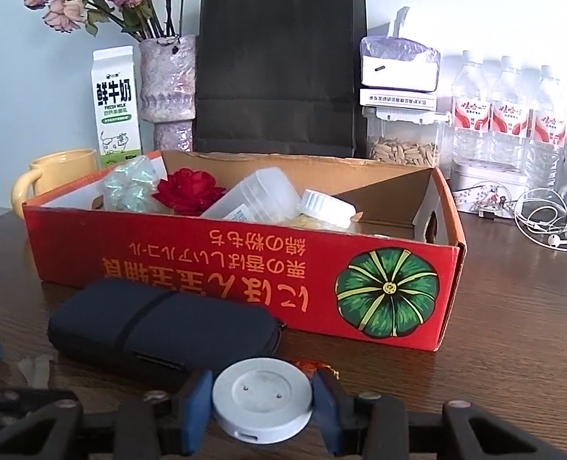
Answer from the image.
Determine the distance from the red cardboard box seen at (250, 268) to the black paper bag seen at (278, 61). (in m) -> That's roughly 0.425 m.
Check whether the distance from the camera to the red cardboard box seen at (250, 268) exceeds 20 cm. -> Yes.
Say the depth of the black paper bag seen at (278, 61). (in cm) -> Its depth is about 57.3 cm.
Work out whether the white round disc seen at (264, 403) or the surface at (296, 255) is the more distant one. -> It's the surface at (296, 255).
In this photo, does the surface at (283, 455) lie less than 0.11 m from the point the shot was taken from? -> No.
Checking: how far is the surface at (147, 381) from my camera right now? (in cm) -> 19.4 cm or so.
